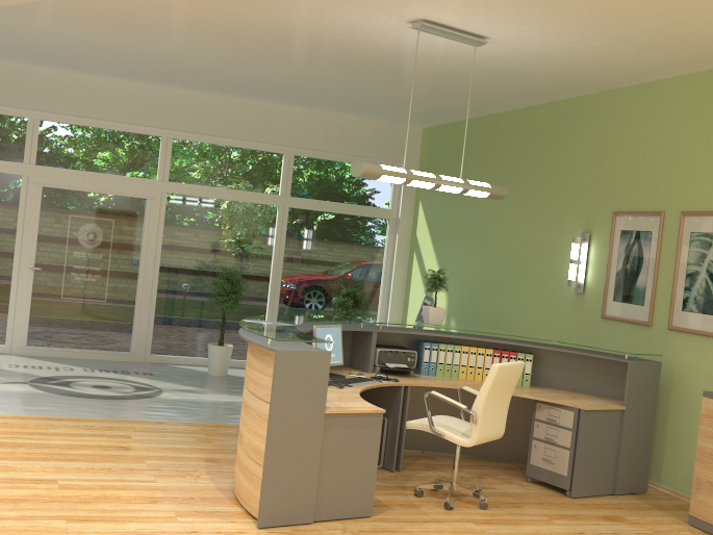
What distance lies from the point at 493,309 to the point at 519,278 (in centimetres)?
62

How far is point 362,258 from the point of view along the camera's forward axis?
41.9ft

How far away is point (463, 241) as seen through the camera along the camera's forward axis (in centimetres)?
1141

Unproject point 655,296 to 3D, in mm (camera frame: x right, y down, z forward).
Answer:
(2563, 246, 8068)

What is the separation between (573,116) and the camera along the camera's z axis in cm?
948

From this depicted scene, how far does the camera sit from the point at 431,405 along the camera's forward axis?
8.24 m

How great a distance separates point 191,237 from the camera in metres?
11.9

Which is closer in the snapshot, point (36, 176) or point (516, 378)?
point (516, 378)

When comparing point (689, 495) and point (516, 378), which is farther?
point (689, 495)

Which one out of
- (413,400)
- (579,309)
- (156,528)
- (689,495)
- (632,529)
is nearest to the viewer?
(156,528)

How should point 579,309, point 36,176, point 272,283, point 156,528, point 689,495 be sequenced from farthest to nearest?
point 272,283 → point 36,176 → point 579,309 → point 689,495 → point 156,528

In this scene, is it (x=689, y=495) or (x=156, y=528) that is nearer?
(x=156, y=528)

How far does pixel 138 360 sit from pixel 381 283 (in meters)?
3.48

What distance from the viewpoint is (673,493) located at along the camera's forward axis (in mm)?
7622

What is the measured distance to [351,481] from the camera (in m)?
5.88

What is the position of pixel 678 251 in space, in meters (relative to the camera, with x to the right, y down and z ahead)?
(2.67, -0.13, 7.83)

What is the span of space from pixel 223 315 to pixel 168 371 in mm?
954

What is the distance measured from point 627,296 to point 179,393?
4.63m

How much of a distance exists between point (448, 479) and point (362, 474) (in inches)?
62.1

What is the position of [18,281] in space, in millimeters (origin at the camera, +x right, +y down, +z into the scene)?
(-4142, 172, 11119)

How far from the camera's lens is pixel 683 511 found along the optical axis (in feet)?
23.5

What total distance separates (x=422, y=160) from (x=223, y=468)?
6916 millimetres

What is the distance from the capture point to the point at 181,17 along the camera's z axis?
766 cm
